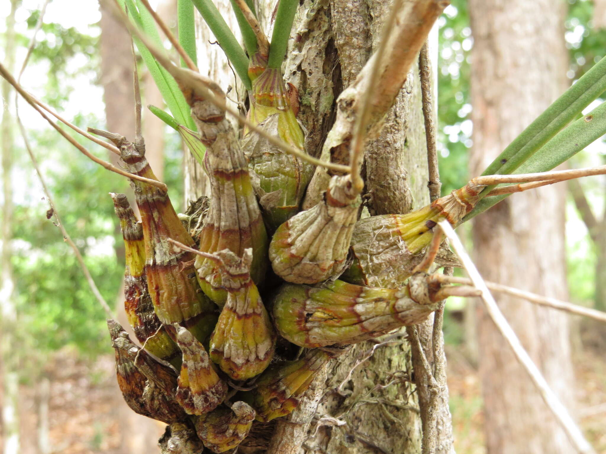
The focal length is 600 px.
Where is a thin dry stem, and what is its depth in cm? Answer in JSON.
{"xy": [61, 227], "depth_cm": 15.6}
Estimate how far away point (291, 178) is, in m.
0.136
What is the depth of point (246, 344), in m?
0.131
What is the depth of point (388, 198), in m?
0.154
